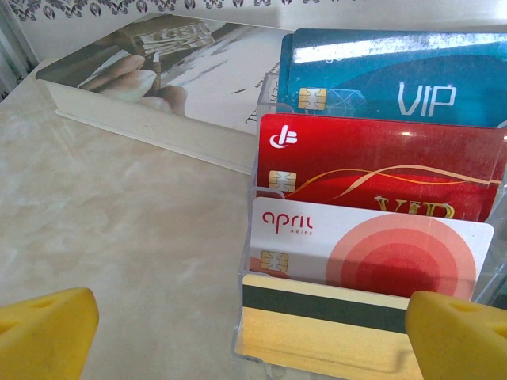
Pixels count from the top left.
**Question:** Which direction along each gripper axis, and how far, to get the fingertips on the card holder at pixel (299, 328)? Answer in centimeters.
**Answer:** right by 2.0 centimeters; down by 3.4 centimeters; forward by 2.1 centimeters

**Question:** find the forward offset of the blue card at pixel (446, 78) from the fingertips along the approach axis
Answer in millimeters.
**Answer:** 55 millimeters

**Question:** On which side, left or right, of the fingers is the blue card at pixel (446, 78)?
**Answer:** right

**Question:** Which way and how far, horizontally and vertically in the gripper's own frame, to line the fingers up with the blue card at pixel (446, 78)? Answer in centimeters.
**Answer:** right by 7.4 centimeters; up by 5.9 centimeters

